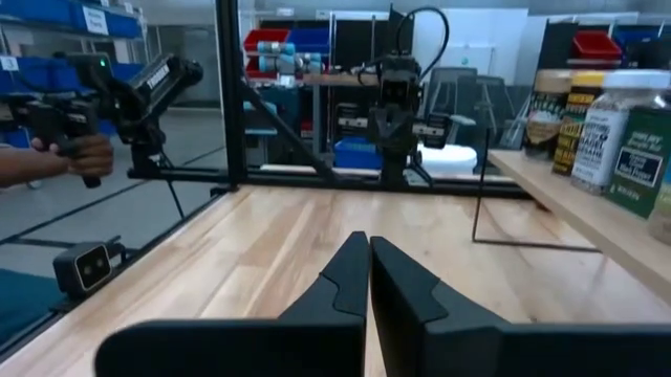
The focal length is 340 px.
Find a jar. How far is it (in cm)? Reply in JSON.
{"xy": [634, 87], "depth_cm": 28.1}
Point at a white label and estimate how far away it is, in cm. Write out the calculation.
Position in the image: (604, 120)
Opposite edges: (588, 182), (608, 110)
Apparent size = √((608 − 588)² + (182 − 110)²) = 75 px
Real size ≈ 6.5 cm
Distance = focal length × real size / apparent size = 340 × 6.5 / 75 = 29.5 cm
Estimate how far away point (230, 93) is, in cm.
73.5
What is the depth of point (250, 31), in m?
3.278
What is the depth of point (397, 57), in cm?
60.0
